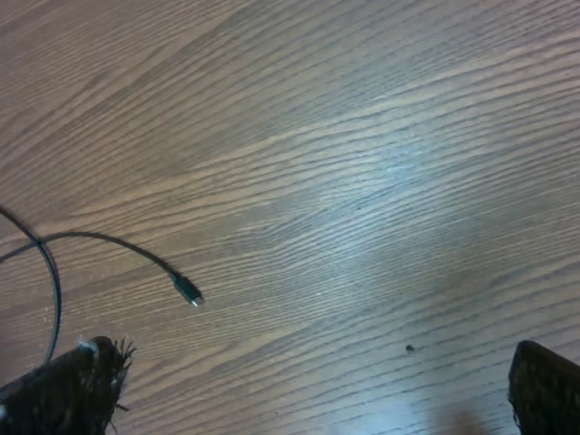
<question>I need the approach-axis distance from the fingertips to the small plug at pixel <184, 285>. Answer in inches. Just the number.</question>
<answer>9.0</answer>
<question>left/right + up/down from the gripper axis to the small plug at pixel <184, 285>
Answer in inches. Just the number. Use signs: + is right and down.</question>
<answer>(-5.0, 5.4)</answer>
